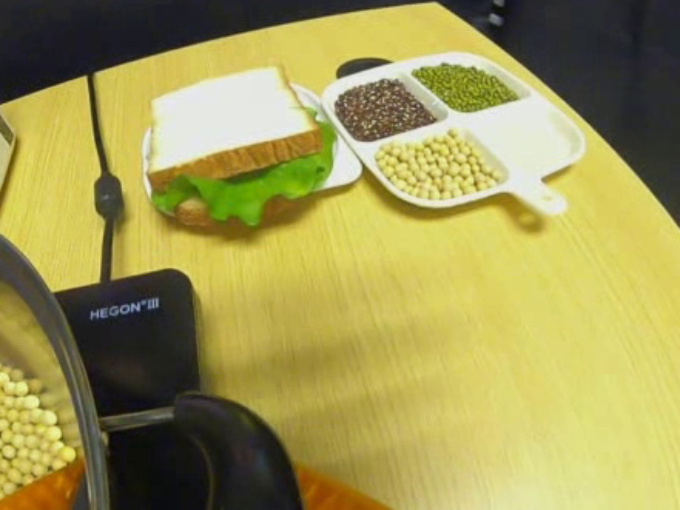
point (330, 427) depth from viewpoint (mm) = 207
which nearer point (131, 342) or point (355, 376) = point (131, 342)
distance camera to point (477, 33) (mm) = 430
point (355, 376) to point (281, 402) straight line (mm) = 36
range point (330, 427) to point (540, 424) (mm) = 97
